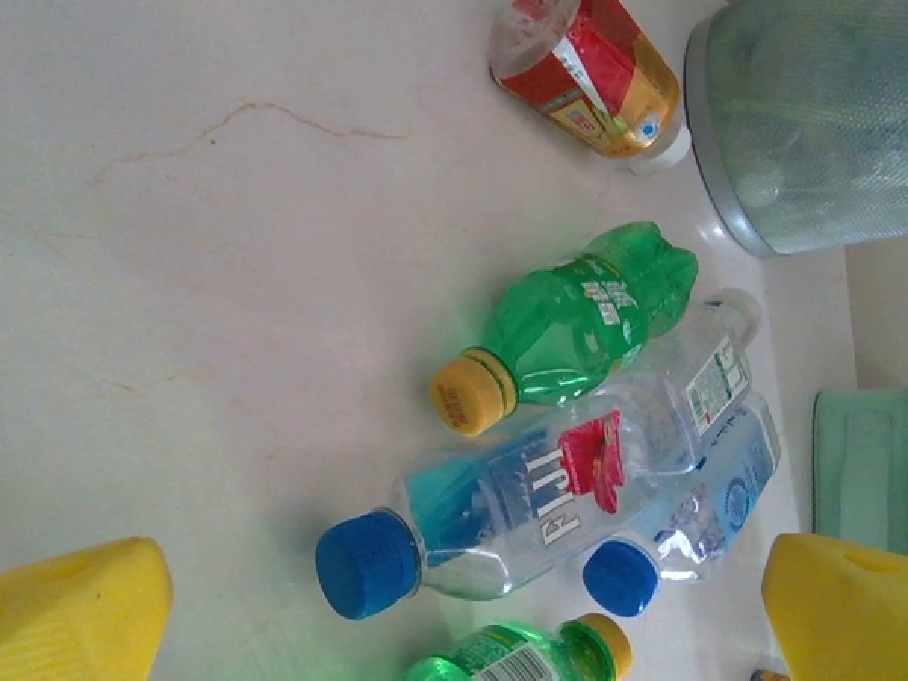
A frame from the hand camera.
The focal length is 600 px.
Of the green bottle at <563, 324> and the yellow cap at <472, 391>, the manipulator's fingertips sit nearer to the yellow cap.
